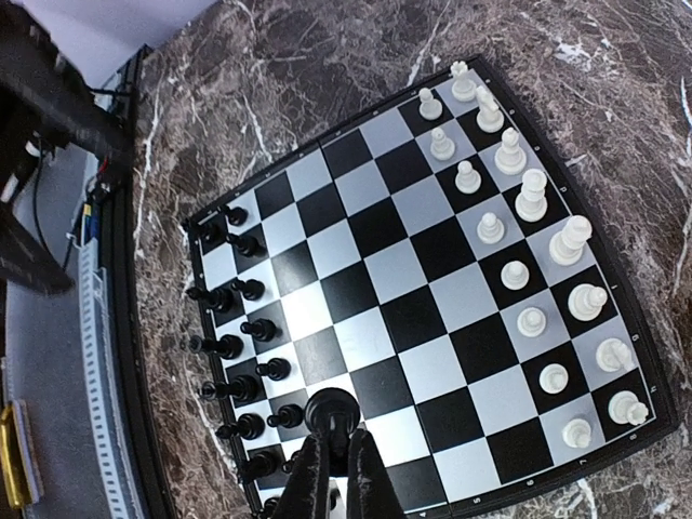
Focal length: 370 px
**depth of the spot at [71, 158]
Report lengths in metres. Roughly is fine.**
0.53 metres

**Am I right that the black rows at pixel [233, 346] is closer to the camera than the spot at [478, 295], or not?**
no

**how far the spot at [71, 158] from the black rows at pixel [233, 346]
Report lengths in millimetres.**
547 millimetres

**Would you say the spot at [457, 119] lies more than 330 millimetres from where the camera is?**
no

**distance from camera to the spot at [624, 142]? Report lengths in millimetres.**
189 millimetres

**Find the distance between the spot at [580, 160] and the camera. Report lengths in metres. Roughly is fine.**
0.20 metres

